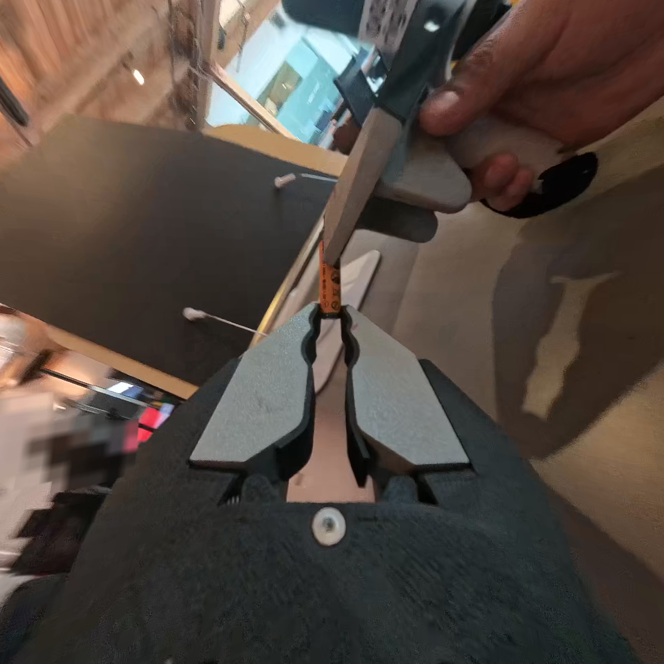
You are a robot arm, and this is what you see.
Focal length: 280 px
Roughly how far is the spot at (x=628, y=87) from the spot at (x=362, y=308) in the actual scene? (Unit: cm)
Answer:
Looks like 25.4 cm.
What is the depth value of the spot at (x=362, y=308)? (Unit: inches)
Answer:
About 13.7 in.
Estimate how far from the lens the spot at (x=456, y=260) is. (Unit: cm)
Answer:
24.9 cm or so.
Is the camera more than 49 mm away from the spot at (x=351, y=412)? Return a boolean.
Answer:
true
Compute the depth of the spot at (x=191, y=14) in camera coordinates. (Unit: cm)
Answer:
It's about 424.6 cm away.
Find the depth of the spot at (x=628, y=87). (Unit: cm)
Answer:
About 13.0 cm from the camera.
